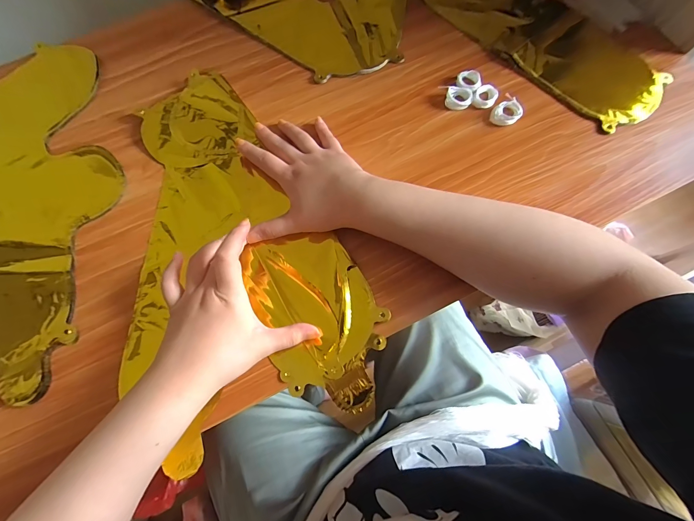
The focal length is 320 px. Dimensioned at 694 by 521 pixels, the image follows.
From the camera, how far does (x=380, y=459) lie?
0.424 metres

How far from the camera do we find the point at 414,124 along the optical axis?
39.2 centimetres

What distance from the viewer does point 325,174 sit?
1.086 ft

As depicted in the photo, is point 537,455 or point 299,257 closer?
point 299,257

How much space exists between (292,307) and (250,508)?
322mm

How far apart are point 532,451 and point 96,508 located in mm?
495

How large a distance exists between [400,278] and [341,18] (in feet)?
1.215

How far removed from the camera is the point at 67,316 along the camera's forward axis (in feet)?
1.097

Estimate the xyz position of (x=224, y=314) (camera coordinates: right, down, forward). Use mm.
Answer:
(-108, 48, 284)

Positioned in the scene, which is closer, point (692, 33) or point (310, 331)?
point (310, 331)

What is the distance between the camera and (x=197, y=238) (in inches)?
13.79

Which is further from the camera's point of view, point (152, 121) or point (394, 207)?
point (152, 121)

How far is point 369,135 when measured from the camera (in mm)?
387

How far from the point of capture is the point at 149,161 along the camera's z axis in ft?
1.278

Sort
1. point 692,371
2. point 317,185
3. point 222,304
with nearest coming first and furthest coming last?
1. point 692,371
2. point 222,304
3. point 317,185

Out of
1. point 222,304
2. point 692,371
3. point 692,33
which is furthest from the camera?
point 692,33

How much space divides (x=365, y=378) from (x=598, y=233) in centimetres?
24.7

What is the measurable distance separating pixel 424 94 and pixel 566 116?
6.63 inches

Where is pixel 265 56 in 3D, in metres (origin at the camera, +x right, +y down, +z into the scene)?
(-0.109, -0.272, 0.427)

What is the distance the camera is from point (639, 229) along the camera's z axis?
1195 mm

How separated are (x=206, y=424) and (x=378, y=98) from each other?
1.346 ft

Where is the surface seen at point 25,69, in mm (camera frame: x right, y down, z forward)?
(-431, -256, 430)

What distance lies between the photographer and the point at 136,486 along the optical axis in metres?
0.245
